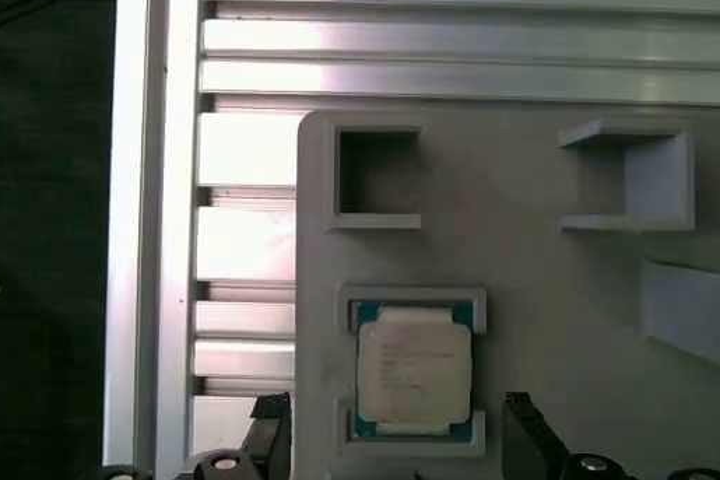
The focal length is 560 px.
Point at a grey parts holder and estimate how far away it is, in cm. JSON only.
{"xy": [636, 161], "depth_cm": 21.8}
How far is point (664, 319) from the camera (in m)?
0.213
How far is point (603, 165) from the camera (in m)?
0.227
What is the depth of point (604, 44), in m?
0.236
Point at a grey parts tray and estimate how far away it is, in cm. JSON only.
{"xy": [487, 177], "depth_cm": 22.8}
